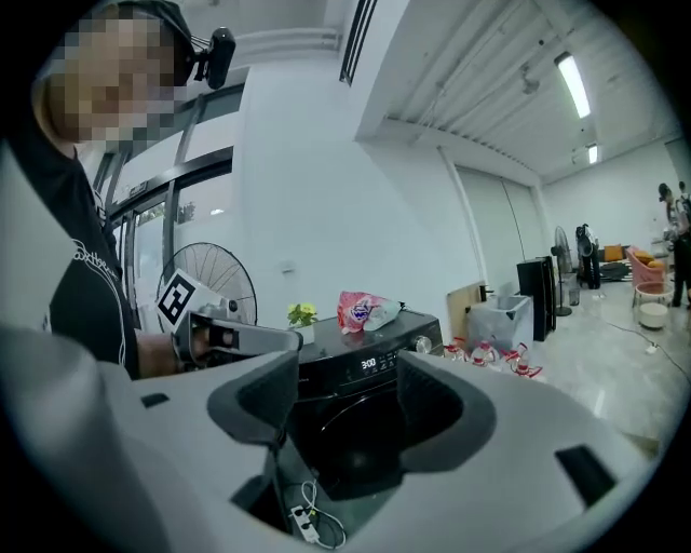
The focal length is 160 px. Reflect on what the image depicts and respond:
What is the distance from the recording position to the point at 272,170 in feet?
3.919

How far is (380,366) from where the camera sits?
443 millimetres

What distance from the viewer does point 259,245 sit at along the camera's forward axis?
114.6 cm

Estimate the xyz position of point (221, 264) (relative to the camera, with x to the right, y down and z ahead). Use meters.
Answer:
(-0.725, -0.058, 0.831)

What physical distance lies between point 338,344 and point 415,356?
0.483 m

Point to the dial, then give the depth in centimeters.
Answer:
(422, 345), 46.7 centimeters

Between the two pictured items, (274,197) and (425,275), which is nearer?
(274,197)

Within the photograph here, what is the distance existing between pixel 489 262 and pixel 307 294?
231.5 centimetres

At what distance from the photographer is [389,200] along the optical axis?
1.372 meters

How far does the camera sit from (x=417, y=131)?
55.46 inches

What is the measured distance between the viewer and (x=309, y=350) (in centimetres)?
50.7

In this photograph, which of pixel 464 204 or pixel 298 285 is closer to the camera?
pixel 298 285

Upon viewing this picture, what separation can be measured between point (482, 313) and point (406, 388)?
5.750ft

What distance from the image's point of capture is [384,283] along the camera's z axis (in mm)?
1303

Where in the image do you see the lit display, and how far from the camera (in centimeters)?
(369, 362), 44.1 centimeters

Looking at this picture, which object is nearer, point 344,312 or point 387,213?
point 344,312

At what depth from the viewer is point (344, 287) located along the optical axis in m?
1.241

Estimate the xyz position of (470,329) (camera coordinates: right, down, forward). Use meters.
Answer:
(1.284, 0.574, 1.373)

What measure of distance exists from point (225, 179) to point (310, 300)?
1613mm
